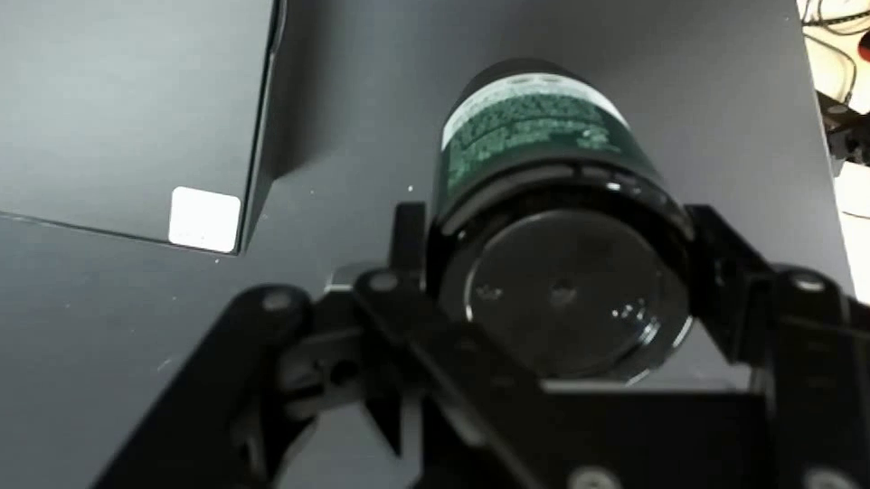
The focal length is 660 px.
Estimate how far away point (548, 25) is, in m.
0.322
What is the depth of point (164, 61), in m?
0.242
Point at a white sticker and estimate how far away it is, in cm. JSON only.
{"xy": [204, 220], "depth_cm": 27.2}
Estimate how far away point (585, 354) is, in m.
0.156
